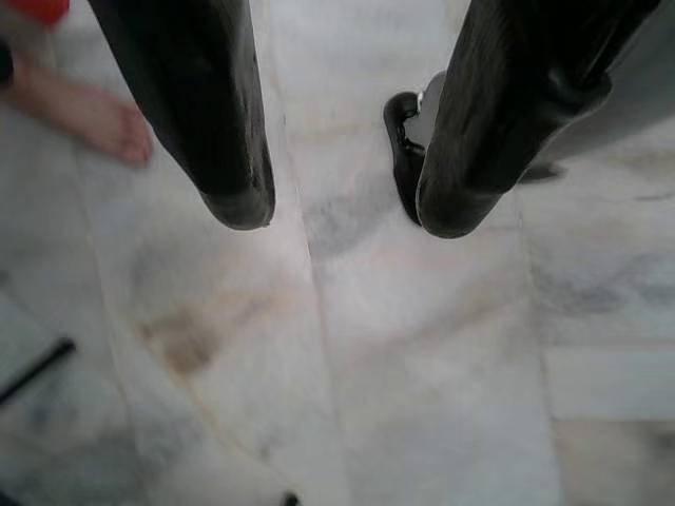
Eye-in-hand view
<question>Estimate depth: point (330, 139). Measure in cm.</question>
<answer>~61.5 cm.</answer>
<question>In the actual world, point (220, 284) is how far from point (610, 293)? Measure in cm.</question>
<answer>~58.2 cm.</answer>
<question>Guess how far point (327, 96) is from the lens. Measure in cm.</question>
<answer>~61.1 cm.</answer>
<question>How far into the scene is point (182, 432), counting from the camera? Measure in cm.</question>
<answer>~63.5 cm.</answer>
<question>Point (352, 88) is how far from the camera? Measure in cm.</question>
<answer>~61.1 cm.</answer>
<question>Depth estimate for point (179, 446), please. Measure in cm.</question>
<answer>~63.7 cm.</answer>
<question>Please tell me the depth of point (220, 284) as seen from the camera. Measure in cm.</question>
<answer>~62.7 cm.</answer>
